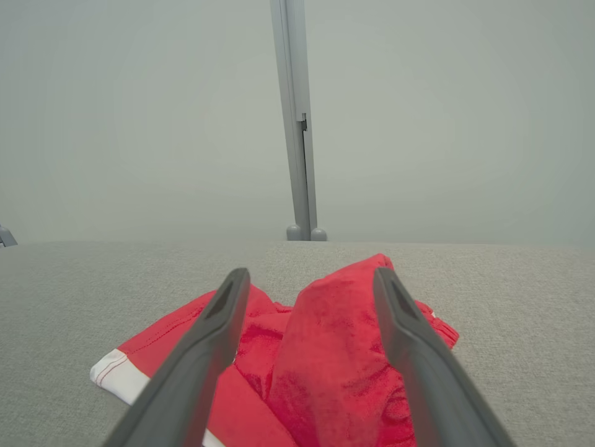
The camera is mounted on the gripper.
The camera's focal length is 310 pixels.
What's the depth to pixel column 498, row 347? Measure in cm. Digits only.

24.0

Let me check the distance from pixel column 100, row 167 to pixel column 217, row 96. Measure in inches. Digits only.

15.7

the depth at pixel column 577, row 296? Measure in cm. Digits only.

29.3

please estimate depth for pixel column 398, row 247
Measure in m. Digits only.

0.422

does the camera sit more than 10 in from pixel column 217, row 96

Yes.

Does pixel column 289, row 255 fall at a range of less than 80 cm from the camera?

Yes.

